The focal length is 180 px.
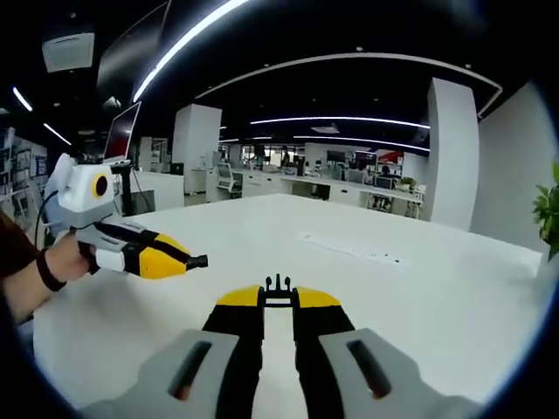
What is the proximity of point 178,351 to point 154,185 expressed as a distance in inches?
82.26

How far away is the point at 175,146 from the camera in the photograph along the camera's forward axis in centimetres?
442.5

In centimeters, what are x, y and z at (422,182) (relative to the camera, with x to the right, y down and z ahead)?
(389.1, -69.5, 386.7)

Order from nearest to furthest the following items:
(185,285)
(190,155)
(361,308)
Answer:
(361,308) < (185,285) < (190,155)

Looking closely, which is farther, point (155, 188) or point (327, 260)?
point (155, 188)

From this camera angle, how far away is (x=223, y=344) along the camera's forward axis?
0.164ft

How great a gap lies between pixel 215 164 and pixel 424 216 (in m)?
4.012

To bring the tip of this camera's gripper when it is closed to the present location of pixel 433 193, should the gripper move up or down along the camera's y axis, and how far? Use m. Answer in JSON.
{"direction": "up", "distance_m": 0.232}

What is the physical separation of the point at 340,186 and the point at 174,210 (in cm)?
182.1

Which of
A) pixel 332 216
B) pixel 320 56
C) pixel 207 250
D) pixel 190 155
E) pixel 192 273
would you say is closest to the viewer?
pixel 192 273

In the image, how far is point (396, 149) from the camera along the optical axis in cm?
415.3

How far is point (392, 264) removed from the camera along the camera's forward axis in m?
0.317

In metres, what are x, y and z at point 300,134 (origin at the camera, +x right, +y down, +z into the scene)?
(0.576, -1.934, 4.558)

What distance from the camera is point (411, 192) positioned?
3017 millimetres

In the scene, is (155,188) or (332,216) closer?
(332,216)

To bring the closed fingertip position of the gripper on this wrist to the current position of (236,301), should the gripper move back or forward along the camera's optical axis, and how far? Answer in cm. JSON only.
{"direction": "back", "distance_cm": 4.3}

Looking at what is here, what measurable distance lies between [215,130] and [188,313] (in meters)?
5.191

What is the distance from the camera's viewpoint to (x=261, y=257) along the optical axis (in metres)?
0.339

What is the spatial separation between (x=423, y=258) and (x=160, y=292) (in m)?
0.526

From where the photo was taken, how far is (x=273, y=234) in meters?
0.456

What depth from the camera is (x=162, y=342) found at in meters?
0.122

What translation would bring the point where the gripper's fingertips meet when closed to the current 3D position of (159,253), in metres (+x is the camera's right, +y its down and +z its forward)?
(-0.127, -0.011, 0.021)

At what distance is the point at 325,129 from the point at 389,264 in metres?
4.573

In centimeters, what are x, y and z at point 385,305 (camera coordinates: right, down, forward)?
(15.2, 13.8, 20.4)

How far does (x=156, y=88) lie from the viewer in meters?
2.815

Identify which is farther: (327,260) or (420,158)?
(420,158)

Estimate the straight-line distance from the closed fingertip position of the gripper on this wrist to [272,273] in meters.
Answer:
0.169
